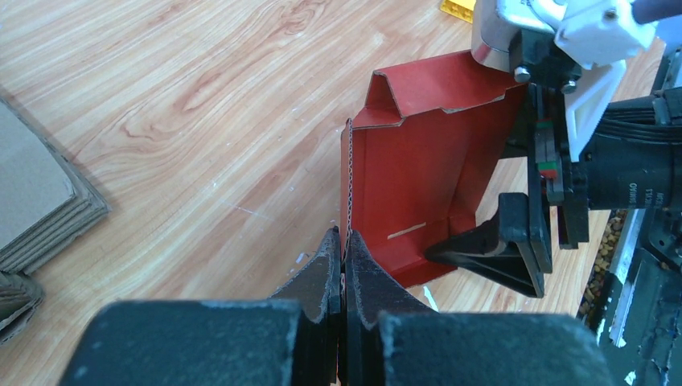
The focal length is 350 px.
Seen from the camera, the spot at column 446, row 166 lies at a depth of 22.5 cm.
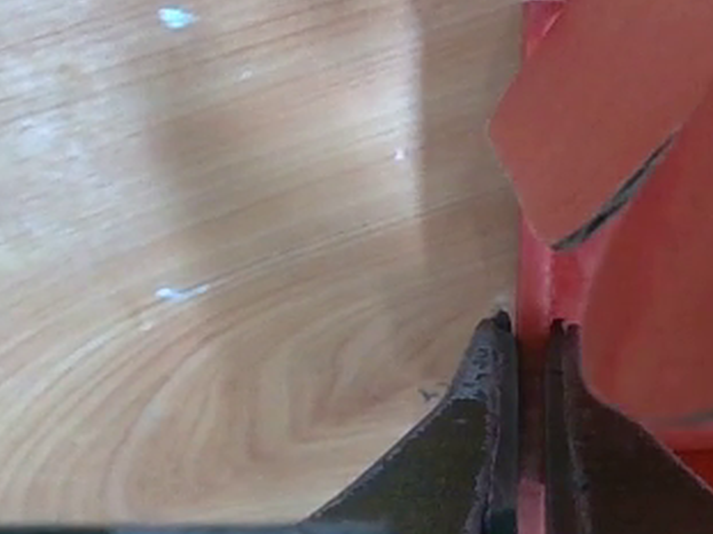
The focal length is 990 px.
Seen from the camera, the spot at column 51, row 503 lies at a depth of 16.2 cm.
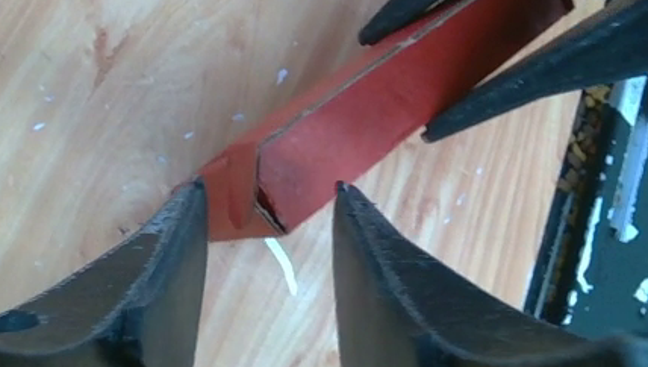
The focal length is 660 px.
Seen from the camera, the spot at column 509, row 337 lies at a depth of 7.3 cm.
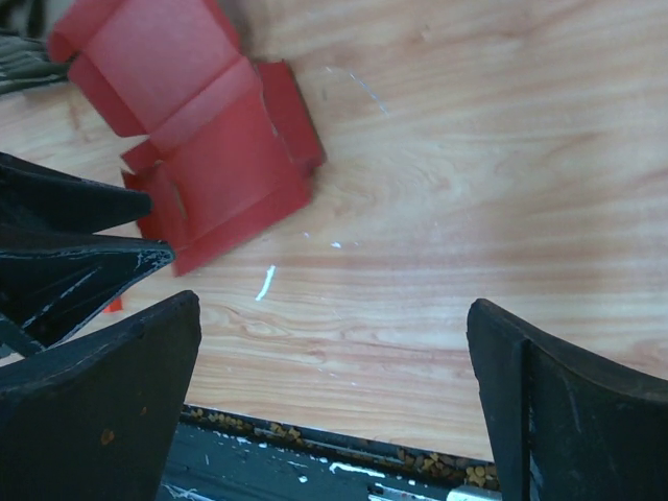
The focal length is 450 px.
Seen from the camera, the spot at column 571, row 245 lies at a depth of 23.6 cm.
